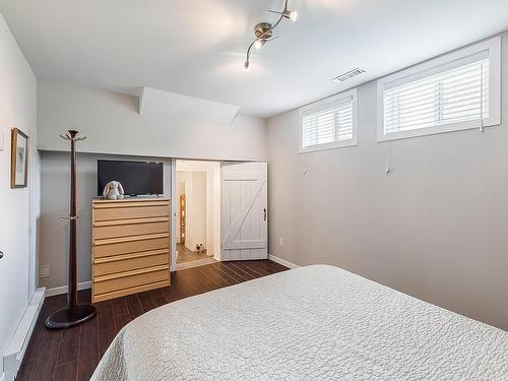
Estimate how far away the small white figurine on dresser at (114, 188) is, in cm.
292.6
